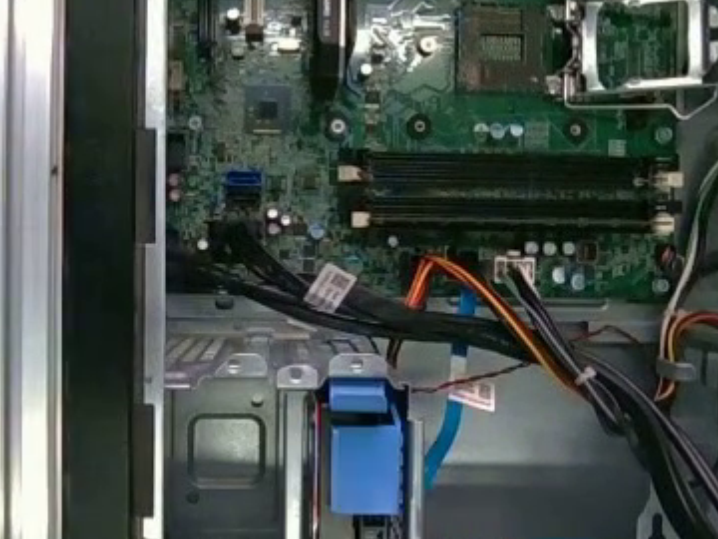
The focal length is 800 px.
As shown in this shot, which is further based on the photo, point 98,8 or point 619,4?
point 619,4

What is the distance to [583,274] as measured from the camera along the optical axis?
0.386 metres

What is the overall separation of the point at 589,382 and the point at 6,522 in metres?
0.281

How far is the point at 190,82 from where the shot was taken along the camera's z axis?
1.195ft

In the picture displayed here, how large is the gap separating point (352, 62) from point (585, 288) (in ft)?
0.506

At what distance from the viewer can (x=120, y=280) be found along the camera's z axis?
0.688 ft

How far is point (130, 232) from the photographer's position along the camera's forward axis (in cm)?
21.0

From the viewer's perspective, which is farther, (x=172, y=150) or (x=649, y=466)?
(x=172, y=150)

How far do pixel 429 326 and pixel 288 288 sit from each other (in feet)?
0.192

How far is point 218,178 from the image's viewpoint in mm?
366

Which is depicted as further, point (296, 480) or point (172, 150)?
point (172, 150)

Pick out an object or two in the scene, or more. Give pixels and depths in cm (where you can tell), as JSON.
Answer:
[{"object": "disk", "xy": [354, 468], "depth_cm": 23.4}, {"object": "drive cage", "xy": [232, 388]}]

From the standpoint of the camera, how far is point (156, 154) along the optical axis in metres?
0.216

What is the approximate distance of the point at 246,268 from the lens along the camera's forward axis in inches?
12.61

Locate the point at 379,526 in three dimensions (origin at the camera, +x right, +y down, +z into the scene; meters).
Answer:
(0.006, 0.077, 0.239)

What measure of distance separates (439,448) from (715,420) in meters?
0.113

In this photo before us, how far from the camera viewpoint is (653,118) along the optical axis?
15.31 inches

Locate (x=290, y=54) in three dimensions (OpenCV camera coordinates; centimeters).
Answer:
(-3.2, -10.0, 36.9)
